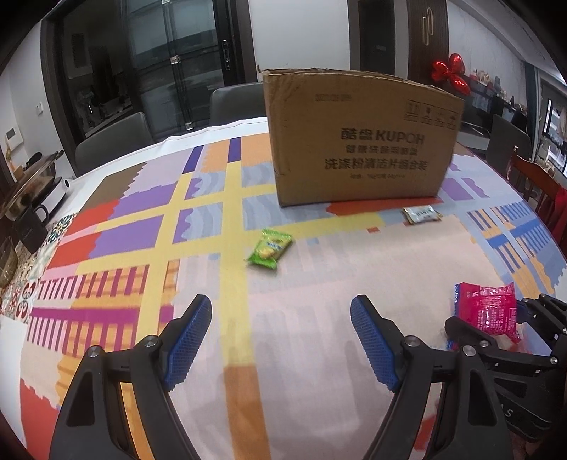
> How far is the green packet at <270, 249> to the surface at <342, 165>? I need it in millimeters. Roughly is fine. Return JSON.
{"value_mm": 118}
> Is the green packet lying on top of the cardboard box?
No, it's on the table
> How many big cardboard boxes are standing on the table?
Just one
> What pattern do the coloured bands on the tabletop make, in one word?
Stripes
